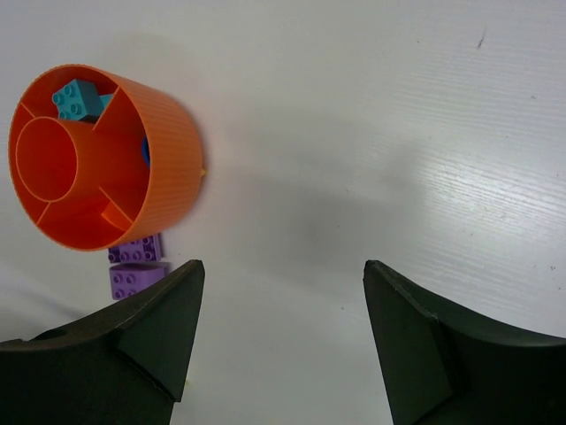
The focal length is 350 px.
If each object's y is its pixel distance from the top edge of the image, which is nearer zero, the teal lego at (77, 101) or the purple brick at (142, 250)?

the teal lego

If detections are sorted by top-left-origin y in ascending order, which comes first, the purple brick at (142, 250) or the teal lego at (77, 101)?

the teal lego

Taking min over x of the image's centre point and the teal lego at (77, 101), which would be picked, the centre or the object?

the object

